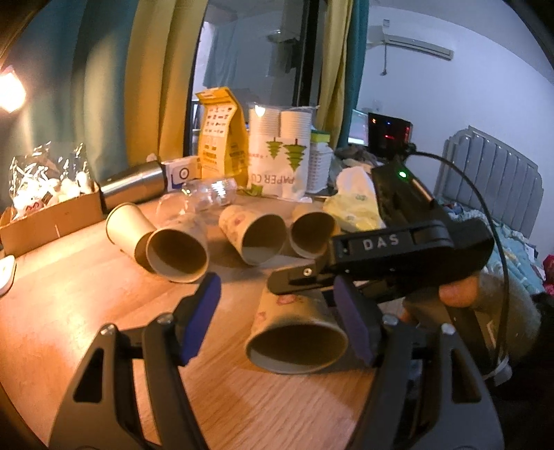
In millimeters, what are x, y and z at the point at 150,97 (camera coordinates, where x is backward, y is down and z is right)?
(-356, -289, -283)

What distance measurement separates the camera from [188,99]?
46.7 centimetres

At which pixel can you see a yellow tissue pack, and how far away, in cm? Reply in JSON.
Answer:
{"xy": [353, 207], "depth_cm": 38.3}

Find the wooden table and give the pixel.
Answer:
(86, 294)

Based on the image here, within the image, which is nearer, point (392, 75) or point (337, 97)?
point (337, 97)

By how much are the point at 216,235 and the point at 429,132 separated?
2298 millimetres

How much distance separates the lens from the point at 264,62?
1.322m

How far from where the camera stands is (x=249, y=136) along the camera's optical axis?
1.520 feet

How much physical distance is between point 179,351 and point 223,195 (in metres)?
0.385

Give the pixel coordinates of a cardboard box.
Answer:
[45, 218]

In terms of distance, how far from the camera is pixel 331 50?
2.896 feet

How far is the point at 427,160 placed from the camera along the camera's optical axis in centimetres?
171.7

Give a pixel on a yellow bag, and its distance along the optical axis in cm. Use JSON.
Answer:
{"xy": [221, 138], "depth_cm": 46.0}

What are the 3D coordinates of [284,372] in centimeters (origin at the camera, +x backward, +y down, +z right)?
(-14.1, 11.9, 0.7)

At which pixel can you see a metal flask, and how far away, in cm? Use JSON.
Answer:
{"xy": [135, 187], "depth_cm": 38.3}

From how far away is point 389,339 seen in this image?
2.50 inches

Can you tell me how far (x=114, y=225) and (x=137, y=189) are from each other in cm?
19.3

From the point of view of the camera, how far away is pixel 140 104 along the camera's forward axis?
346mm

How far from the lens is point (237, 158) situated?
50.5 cm

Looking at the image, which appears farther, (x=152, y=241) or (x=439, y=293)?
(x=152, y=241)

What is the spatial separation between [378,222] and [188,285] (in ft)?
1.042

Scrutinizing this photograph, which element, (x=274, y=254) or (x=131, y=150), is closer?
(x=274, y=254)
